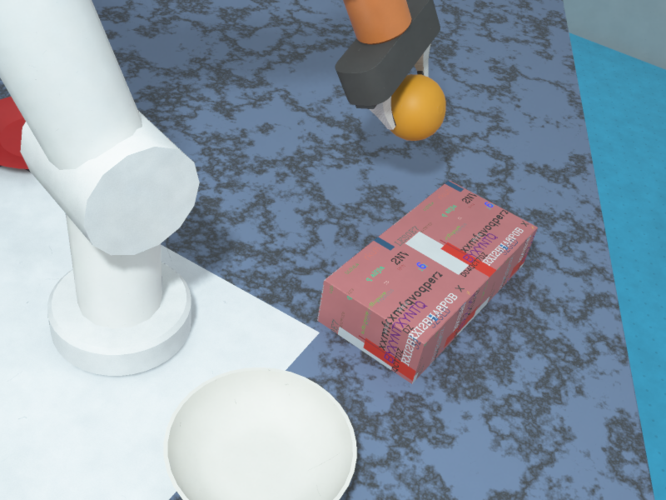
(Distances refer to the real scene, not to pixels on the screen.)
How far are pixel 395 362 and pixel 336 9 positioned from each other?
75.2 centimetres

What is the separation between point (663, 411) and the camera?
1710 millimetres

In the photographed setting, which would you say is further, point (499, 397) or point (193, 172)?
point (499, 397)

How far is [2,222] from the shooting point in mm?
768

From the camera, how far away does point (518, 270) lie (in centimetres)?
81.7

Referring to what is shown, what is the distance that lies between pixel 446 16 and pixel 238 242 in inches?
27.05

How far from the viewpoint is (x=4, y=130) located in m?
0.877

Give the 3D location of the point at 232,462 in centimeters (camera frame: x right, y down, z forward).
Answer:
(-7.8, 16.6, 59.4)

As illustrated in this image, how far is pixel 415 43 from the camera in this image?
728 mm

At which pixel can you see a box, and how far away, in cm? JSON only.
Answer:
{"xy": [424, 278], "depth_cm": 70.5}

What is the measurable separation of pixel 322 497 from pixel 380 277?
0.694ft

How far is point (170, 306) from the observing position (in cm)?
66.6

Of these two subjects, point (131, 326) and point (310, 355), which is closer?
point (131, 326)

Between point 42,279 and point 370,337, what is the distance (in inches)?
12.35

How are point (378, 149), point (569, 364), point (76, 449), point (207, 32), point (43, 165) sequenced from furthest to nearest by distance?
point (207, 32), point (378, 149), point (569, 364), point (76, 449), point (43, 165)

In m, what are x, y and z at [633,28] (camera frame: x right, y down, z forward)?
(1.198, -0.880, 3.030)

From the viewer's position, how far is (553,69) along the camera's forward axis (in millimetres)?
1184

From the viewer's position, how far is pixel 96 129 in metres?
0.502
